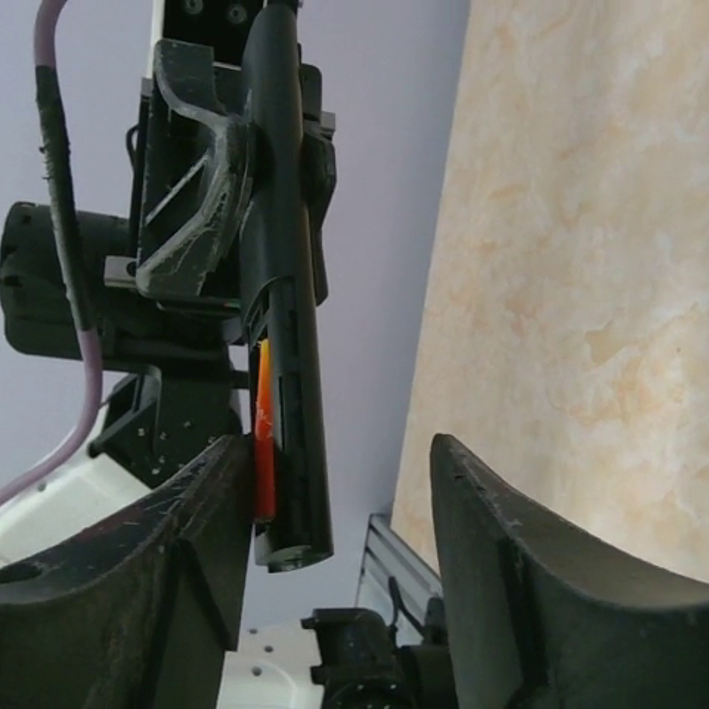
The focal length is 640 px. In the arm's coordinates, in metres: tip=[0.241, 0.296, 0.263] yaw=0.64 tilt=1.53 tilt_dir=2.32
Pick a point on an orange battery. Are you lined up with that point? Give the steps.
Orange battery: at (263, 429)
Going straight down, the gripper lands: right of the image
Gap right in the image ≈ 0.004 m
Gap up in the image ≈ 0.000 m
Image right, in the arm's axes = (cos(yaw), sin(yaw)) = (cos(0.64), sin(0.64)) = (0.802, 0.597)
Image up, in the arm's axes = (-sin(yaw), cos(yaw)) = (-0.597, 0.802)
Move = gap right × image right + gap up × image up = 0.004 × (0.802, 0.597) + 0.000 × (-0.597, 0.802) = (0.003, 0.002) m
Goal = tip + move = (0.241, 0.296) + (0.003, 0.002) = (0.244, 0.298) m
Distance to move = √(0.003² + 0.002²) = 0.004 m
Lined up (within 0.02 m)? 0.004 < 0.02, so yes
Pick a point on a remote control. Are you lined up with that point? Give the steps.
Remote control: at (285, 222)
Going straight down, the gripper lands: right of the image
Gap right in the image ≈ 0.021 m, ignoring height (the point only appears left of the landing spot because of the viewpoint)
Gap up in the image ≈ 0.047 m
Image right, in the arm's axes = (cos(yaw), sin(yaw)) = (cos(0.64), sin(0.64)) = (0.802, 0.597)
Image up, in the arm's axes = (-sin(yaw), cos(yaw)) = (-0.597, 0.802)
Move = gap right × image right + gap up × image up = 0.021 × (0.802, 0.597) + 0.047 × (-0.597, 0.802) = (-0.011, 0.050) m
Goal = tip + move = (0.241, 0.296) + (-0.011, 0.050) = (0.230, 0.346) m
Distance to move = √((-0.011)² + 0.050²) = 0.051 m
Lined up (within 0.02 m)? 0.051 ≥ 0.02, so no
